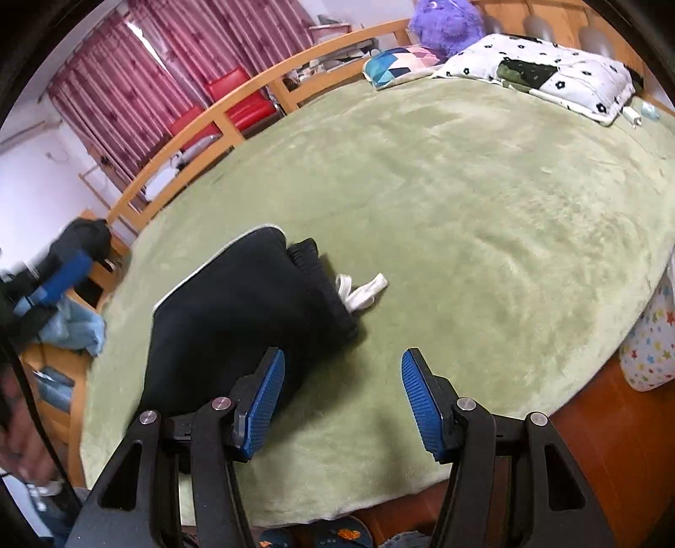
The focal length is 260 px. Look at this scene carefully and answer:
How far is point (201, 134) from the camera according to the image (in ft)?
5.369

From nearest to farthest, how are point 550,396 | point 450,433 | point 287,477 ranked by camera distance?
point 450,433, point 550,396, point 287,477

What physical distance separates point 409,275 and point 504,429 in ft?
0.647

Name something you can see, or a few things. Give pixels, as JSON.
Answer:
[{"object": "patterned pillow", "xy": [544, 68]}, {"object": "teal cushion", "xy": [396, 63]}, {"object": "purple plush toy", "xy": [446, 21]}, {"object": "folded pants", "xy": [236, 307]}]

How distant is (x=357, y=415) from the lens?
19.6 centimetres

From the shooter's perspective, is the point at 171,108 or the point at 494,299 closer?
the point at 494,299

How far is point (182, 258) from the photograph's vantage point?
0.566 m

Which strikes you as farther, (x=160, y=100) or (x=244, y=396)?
(x=160, y=100)

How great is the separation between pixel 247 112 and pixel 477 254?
1.977 metres

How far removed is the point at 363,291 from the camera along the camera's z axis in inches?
9.97

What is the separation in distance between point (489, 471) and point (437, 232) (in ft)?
0.830

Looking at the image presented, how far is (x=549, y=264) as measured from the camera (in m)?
0.185

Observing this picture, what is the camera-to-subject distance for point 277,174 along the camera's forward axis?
575 mm

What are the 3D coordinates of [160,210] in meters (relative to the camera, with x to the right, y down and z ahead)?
(-0.880, -0.367, 0.989)

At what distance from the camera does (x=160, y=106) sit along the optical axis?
1.431 meters

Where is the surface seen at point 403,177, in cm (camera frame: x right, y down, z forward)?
(8.9, -16.0, 35.1)

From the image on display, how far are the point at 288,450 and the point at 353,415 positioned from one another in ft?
0.234

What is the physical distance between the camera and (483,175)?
0.283 meters
